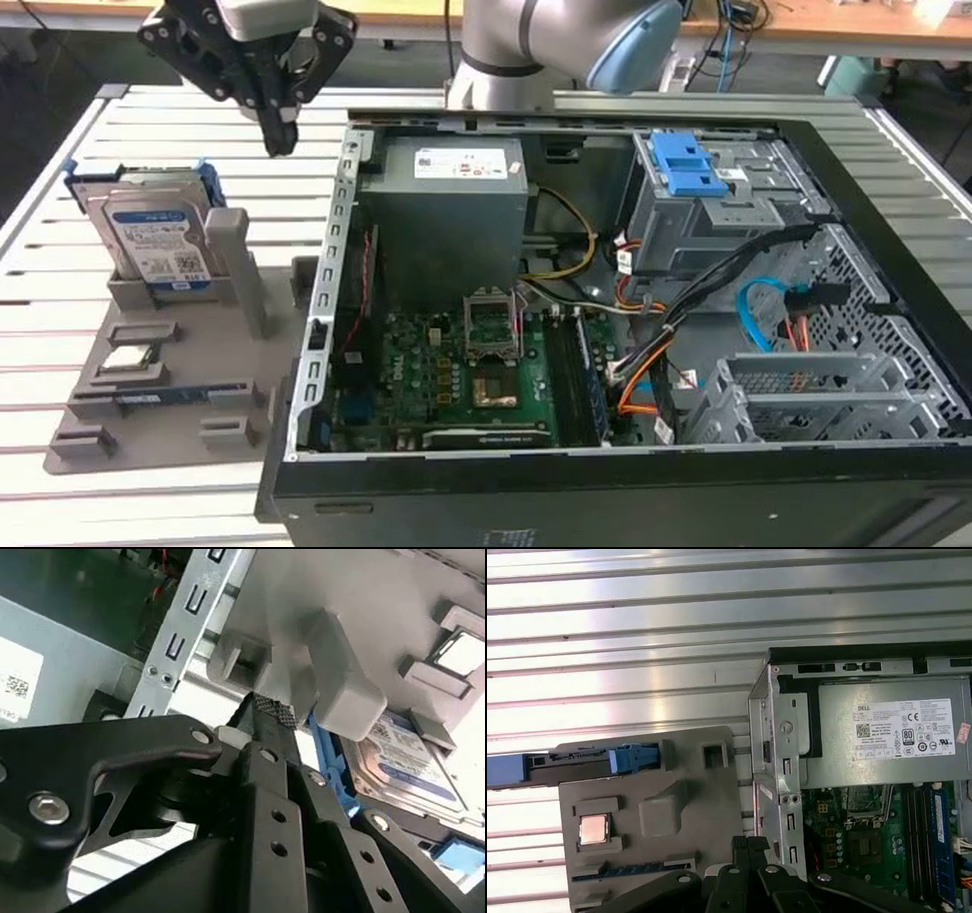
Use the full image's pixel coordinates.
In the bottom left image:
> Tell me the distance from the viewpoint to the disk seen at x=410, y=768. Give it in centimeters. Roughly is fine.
30 cm or so.
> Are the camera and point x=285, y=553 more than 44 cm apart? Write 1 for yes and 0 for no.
0
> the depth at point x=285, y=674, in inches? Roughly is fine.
About 15 in.
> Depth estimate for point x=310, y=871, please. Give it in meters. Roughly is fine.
Looks like 0.09 m.
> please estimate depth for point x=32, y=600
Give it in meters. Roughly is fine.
Estimated at 0.21 m.
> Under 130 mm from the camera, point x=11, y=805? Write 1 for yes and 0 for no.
1
